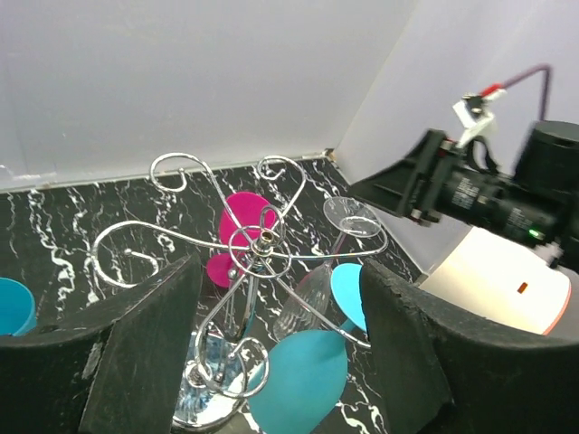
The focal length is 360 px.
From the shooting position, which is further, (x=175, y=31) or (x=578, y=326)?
(x=578, y=326)

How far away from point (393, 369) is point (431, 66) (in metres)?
0.85

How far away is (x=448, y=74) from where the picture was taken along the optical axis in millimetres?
765

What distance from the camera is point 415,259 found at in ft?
2.85

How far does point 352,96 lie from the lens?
0.95m

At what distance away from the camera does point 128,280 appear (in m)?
0.59

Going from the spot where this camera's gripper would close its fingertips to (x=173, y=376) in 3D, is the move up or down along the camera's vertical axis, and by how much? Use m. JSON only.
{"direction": "down", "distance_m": 0.032}

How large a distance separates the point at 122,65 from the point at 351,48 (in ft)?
1.66

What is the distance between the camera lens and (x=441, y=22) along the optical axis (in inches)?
29.98

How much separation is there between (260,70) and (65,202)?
0.47m

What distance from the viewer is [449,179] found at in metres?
0.38

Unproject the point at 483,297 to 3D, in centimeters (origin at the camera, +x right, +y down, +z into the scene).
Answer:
(30.7, 11.9, 53.7)

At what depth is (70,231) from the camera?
0.61 meters

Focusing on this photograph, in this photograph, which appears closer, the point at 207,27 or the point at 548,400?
the point at 548,400

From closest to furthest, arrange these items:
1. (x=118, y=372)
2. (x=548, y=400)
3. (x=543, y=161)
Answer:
(x=548, y=400), (x=118, y=372), (x=543, y=161)

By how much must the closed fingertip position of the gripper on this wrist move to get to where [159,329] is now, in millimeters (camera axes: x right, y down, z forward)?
(-34, 13, -48)

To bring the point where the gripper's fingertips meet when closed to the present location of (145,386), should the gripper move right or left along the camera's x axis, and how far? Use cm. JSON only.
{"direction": "left", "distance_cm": 3.4}

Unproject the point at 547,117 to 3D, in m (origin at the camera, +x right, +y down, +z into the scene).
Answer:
(0.472, -0.181, 0.623)

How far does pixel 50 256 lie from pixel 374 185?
0.52 metres

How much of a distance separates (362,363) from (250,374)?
0.21m

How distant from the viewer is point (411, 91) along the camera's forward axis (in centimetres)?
85.1

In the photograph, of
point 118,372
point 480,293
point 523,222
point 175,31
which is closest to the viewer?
point 118,372

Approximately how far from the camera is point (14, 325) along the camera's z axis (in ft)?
1.32

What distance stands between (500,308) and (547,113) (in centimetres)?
36.6

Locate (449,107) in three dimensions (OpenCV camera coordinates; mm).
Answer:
(367, -248, 775)

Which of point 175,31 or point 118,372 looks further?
point 175,31

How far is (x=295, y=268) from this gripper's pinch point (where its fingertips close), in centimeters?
58.1
